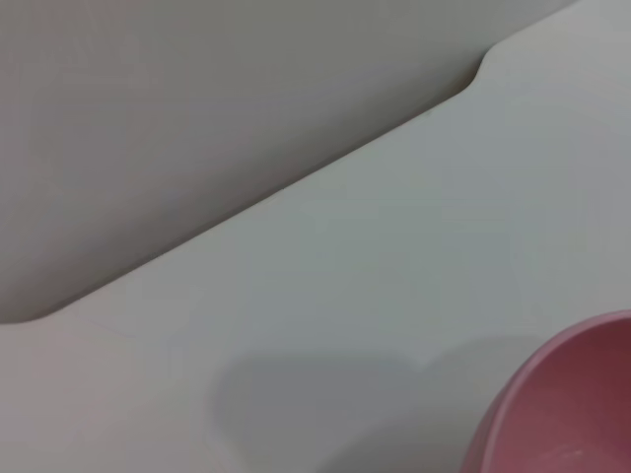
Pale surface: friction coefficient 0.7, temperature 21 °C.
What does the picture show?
A pink, round, bowl-like container is partly visible at the bottom right on a pale surface, with a grey area across the top left.
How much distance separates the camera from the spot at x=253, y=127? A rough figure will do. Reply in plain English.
35 cm, roughly.
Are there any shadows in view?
Yes, there are soft shadows on the pale surface.
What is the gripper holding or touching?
No gripper is visible, and nothing can be seen being held.
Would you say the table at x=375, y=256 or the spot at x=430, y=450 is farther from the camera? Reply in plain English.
the table at x=375, y=256
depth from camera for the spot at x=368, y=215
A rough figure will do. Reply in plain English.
Looks like 37 cm.
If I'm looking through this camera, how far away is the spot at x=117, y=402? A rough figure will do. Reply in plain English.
The depth is 31 cm.
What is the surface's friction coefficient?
The surface's friction coefficient is 0.7.
